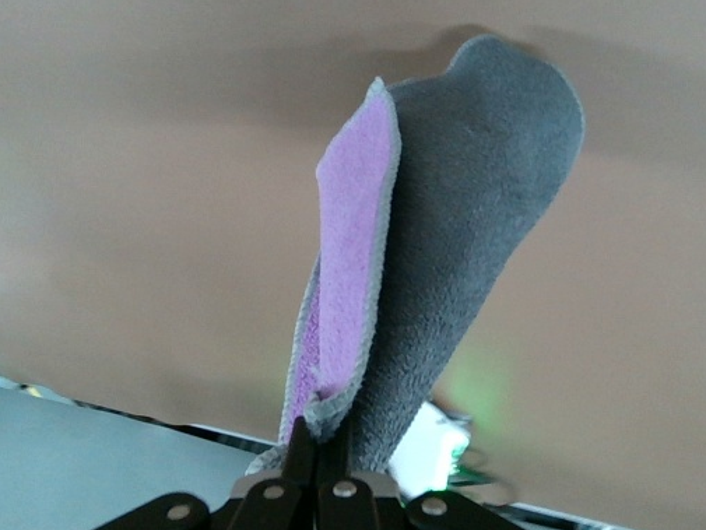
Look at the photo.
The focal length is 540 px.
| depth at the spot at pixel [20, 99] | 48.9 centimetres |
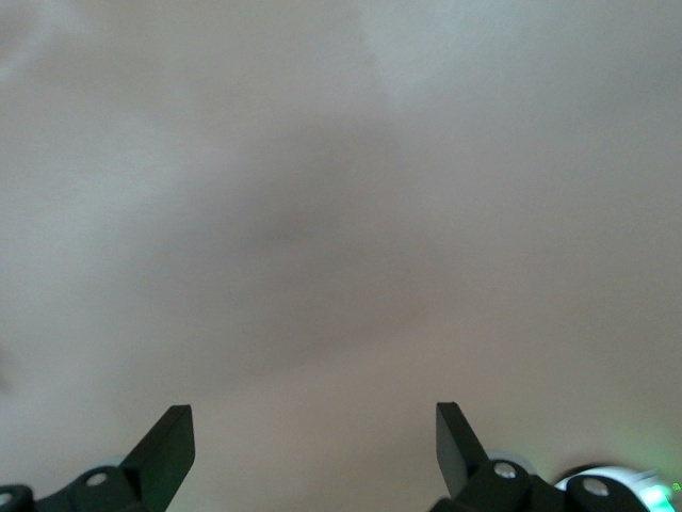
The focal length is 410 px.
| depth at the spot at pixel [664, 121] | 44.7 centimetres |
